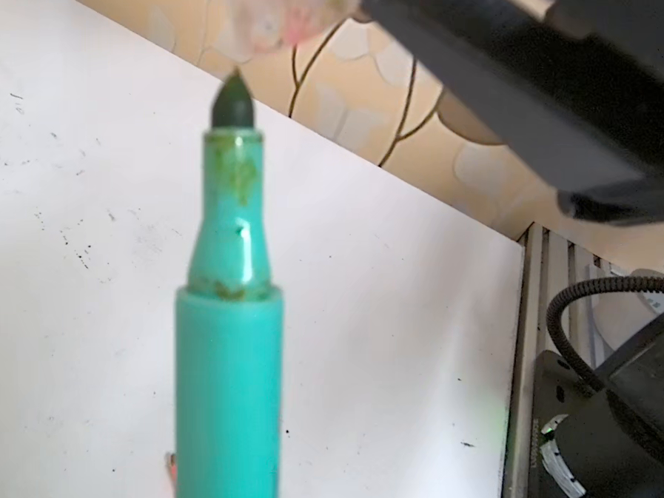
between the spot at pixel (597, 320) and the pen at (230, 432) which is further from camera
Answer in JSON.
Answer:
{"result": "spot at pixel (597, 320)"}
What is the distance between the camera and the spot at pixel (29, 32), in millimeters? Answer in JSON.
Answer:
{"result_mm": 514}
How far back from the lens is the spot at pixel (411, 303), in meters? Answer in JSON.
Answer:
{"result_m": 0.447}
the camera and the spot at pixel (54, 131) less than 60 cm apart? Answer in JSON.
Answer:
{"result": true}
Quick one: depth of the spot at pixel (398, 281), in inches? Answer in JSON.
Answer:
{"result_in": 18.2}
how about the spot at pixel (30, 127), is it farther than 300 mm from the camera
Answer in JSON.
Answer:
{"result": true}
